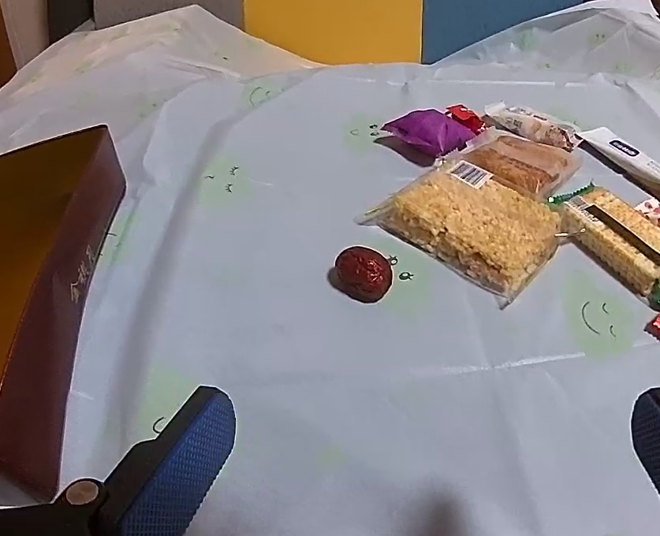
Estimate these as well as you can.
Is the distance from the camera to the surface at 321,370 greater than the distance to the surface at 609,65? (yes/no) -> no
Please compare the surface at 605,470 and the surface at 129,273 and say which is nearer to the camera. -> The surface at 605,470 sits closer.
How much distance separates the camera from the surface at 226,533? -> It's 17.8 centimeters away.
is the surface at 177,448 nearer to camera compared to the surface at 115,160
(yes/no) -> yes
